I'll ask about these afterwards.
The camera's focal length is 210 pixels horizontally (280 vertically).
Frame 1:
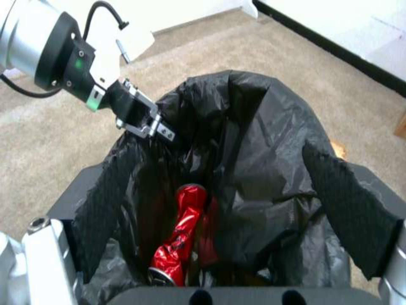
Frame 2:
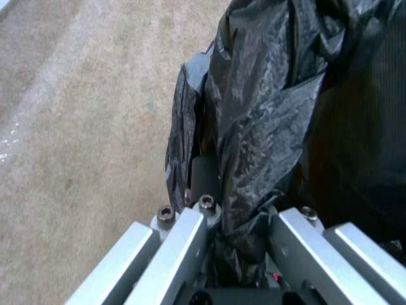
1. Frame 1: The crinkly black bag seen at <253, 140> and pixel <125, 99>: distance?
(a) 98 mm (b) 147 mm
(b)
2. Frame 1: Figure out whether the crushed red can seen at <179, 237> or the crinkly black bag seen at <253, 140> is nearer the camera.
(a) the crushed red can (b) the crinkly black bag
(b)
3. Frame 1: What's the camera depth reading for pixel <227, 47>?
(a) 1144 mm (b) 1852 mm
(a)
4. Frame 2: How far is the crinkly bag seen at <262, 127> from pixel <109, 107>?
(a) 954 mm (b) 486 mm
(b)
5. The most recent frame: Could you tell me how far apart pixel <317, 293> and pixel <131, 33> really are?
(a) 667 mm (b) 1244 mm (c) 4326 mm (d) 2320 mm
(a)
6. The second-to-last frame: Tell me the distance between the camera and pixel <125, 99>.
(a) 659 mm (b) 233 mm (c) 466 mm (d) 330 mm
(b)
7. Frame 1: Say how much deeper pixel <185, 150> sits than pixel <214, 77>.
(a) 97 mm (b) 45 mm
(b)
